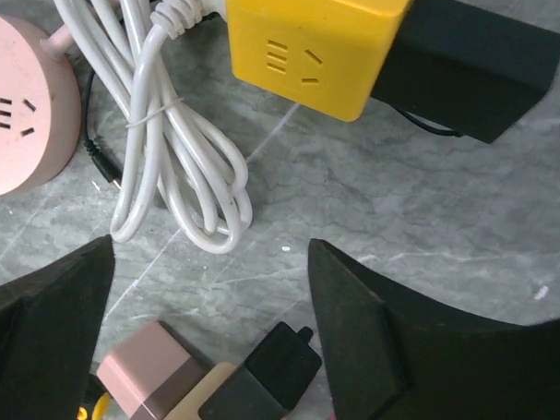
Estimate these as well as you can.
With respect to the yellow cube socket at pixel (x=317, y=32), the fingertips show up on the left side of the frame.
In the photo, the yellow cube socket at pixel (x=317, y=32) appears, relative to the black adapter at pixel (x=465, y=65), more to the left.
